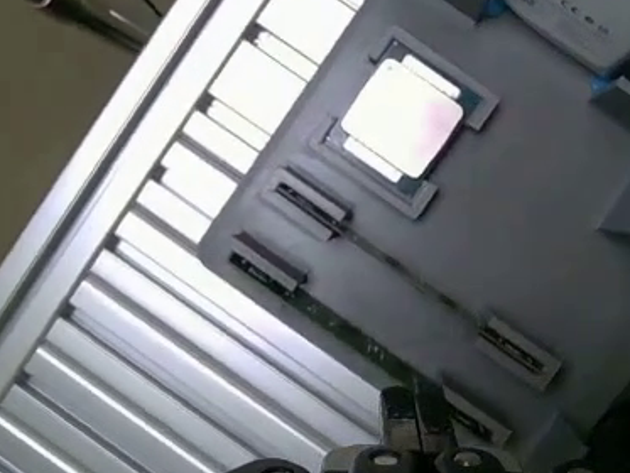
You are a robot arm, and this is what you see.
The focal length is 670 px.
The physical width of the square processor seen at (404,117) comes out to 4.3 cm.
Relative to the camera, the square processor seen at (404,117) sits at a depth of 28.4 cm.
